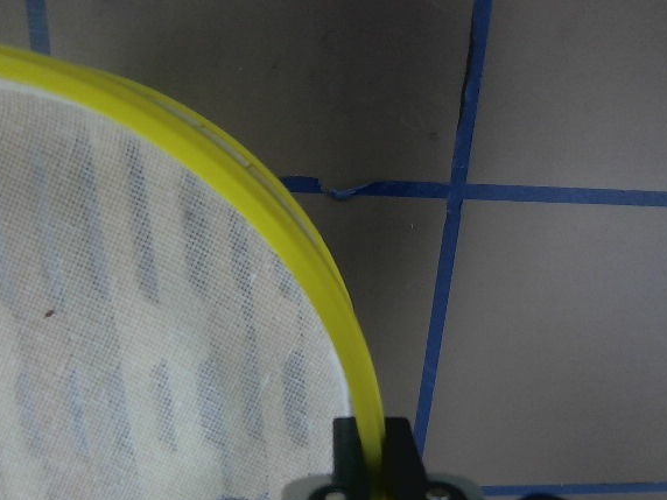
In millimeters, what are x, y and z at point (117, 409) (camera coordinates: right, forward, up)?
(-76, 189, -56)

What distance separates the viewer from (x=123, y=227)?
0.552ft

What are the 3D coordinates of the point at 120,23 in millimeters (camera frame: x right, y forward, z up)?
(-113, 285, 120)

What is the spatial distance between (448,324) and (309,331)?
219 mm

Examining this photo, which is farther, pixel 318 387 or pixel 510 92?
pixel 510 92

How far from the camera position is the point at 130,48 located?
0.951ft

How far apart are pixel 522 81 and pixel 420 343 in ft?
0.59

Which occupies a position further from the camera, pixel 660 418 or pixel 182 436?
pixel 660 418

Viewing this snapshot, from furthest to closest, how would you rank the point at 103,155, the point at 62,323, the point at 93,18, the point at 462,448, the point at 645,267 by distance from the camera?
1. the point at 462,448
2. the point at 645,267
3. the point at 93,18
4. the point at 62,323
5. the point at 103,155

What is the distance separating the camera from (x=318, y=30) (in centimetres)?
29.4

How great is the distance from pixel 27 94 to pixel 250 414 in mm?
119

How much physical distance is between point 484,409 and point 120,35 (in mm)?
339

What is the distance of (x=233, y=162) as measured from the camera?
0.12m

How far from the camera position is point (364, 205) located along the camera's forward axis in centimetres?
33.1

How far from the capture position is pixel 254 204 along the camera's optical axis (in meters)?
0.12

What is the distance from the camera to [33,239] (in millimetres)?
170

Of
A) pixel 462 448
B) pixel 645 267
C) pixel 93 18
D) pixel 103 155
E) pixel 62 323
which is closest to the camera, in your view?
pixel 103 155

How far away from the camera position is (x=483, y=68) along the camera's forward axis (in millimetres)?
308

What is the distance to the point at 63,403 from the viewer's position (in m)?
0.19

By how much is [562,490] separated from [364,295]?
24.0 centimetres

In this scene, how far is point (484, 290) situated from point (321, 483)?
255 millimetres

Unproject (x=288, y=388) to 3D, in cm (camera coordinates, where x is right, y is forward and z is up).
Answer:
(-1.5, 17.6, -4.5)

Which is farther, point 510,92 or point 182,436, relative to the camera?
point 510,92
